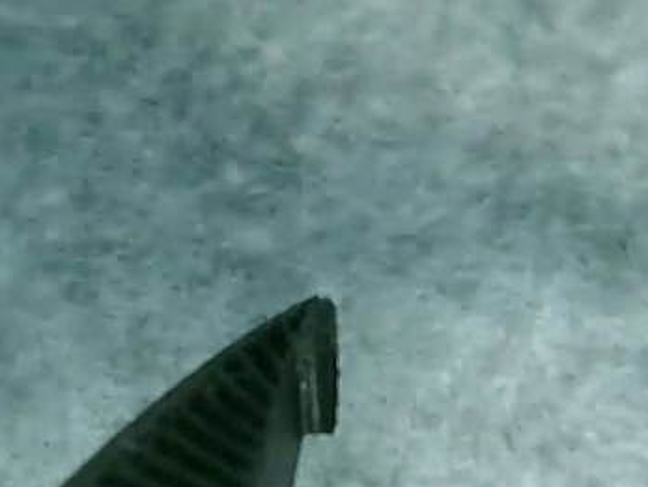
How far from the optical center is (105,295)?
0.448 ft

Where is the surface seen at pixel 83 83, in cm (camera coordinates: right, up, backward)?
(-3.6, 2.4, -12.9)

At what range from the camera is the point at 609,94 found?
12.2 cm

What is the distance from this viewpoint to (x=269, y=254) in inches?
5.21

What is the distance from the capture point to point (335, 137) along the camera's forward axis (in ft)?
0.417

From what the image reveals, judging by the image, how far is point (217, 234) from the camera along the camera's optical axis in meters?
0.132

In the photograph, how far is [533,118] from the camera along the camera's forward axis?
124 millimetres

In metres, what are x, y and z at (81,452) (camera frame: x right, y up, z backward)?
(-0.038, -0.033, -0.143)

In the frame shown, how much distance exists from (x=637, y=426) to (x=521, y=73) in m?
0.060

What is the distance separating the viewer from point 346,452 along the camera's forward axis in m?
0.139

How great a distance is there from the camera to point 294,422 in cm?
11.1

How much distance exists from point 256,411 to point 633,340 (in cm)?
6.3

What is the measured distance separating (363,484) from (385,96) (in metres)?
0.063

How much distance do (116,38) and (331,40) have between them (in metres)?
0.032

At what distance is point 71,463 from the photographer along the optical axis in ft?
0.472

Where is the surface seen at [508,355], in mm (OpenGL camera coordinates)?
(29, -18, -133)

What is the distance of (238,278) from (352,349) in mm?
21
